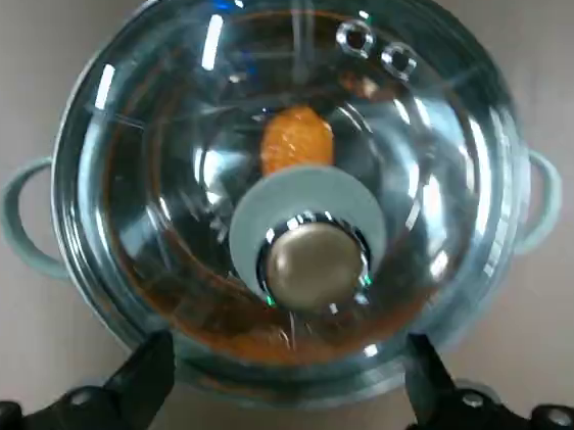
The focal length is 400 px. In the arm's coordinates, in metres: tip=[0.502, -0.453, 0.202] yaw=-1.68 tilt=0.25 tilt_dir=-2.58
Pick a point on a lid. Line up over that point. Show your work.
Lid: pixel (413, 154)
Spot straight below the gripper: (288, 311)
Error right in the picture ≈ 0.089 m
Error up in the picture ≈ 0.050 m
Picture right, in the arm's axes = (cos(yaw), sin(yaw)) = (cos(-1.68), sin(-1.68)) = (-0.109, -0.994)
Picture up, in the arm's axes = (-sin(yaw), cos(yaw)) = (0.994, -0.109)
Move = error right × picture right + error up × picture up = 0.089 × (-0.109, -0.994) + 0.050 × (0.994, -0.109) = (0.040, -0.094) m
New position = tip + move = (0.502, -0.453) + (0.040, -0.094) = (0.542, -0.547) m
Distance to move = √(0.040² + (-0.094)²) = 0.102 m
Lined up to begin with (within 0.02 m)? 0.102 ≥ 0.02, so no
